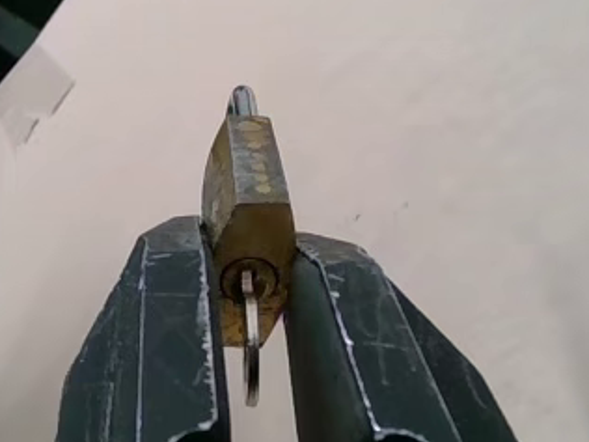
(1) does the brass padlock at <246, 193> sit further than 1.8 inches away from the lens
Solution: yes
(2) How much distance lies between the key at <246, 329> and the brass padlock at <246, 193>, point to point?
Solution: That's roughly 0.7 inches.
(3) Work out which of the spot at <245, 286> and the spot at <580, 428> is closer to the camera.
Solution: That would be the spot at <245, 286>.
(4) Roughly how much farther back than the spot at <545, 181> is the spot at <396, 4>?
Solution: 3.1 inches.
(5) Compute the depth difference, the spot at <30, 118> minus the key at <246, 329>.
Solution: by 14.5 inches
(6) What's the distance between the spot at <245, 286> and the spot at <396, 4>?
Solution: It comes to 8.6 inches.
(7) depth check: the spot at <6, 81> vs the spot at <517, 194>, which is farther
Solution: The spot at <6, 81> is farther.
